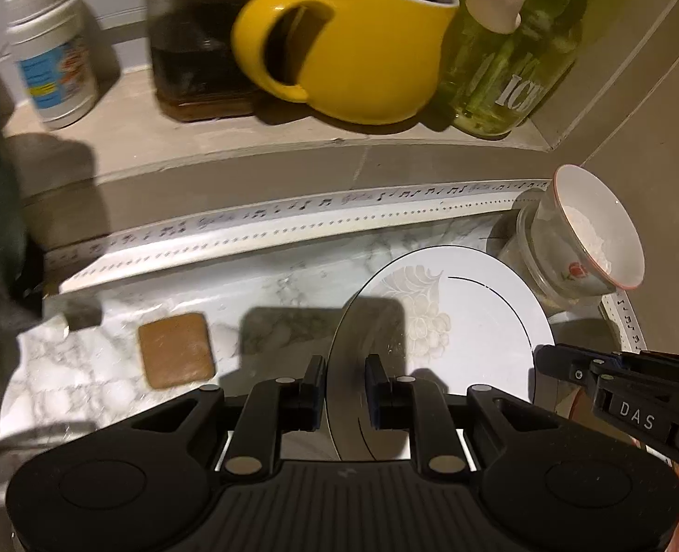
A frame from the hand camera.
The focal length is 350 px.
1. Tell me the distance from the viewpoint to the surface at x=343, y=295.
10.8 inches.
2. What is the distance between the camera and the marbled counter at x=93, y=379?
7.8 inches.
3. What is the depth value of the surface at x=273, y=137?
6.7 inches.
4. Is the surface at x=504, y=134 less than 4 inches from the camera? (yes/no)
No.
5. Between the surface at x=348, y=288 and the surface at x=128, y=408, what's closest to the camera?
The surface at x=128, y=408.
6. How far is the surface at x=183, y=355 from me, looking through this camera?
8.4 inches.
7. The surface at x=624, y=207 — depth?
9.8 inches.
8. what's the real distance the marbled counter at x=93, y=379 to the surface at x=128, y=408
1.4 inches.
